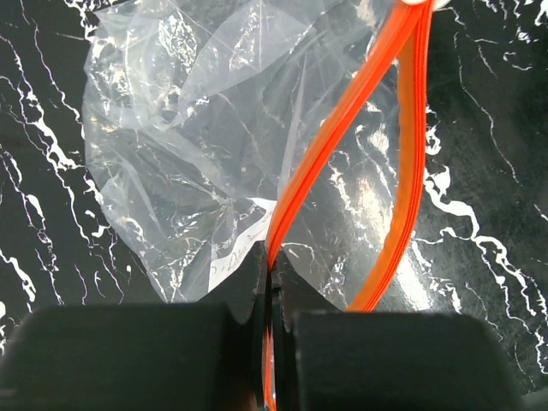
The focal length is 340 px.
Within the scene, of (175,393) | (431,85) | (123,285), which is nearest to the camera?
(175,393)

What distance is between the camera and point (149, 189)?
328mm

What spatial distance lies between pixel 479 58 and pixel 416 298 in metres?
0.206

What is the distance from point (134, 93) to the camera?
32.0 cm

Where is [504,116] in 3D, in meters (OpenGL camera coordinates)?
(0.186, 0.075, -0.268)

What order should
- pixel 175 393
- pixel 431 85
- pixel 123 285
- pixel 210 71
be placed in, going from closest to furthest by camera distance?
pixel 175 393, pixel 431 85, pixel 210 71, pixel 123 285

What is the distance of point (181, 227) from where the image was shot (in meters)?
0.331

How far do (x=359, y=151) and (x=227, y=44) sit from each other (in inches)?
6.15

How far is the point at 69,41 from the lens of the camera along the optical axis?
1.056 feet

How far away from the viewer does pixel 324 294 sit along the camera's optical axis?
305mm

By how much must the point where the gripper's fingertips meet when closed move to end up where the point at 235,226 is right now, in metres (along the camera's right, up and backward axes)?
(-0.036, 0.002, -0.177)

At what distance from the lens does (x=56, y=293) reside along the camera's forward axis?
351 millimetres

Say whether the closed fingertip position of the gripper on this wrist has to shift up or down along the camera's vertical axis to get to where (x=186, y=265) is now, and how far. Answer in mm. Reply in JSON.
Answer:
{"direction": "down", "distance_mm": 37}

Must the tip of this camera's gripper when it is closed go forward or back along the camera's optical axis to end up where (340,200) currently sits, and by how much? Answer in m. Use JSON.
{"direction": "forward", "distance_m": 0.146}

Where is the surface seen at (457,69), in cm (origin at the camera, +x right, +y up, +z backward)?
(14.9, 11.4, -27.0)

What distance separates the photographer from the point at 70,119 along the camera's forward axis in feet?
1.081

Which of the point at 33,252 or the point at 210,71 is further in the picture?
the point at 33,252

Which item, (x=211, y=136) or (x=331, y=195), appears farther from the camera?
(x=211, y=136)

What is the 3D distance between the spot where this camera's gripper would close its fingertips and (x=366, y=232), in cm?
16.7

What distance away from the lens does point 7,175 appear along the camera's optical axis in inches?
13.67

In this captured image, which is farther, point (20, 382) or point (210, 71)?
point (210, 71)

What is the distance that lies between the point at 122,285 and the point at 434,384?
1.170ft

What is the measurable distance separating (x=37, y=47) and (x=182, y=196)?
8.18 inches

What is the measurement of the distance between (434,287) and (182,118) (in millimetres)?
277

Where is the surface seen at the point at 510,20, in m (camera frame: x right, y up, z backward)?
(0.186, 0.149, -0.261)

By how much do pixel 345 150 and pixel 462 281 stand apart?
0.152 meters

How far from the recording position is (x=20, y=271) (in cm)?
35.6
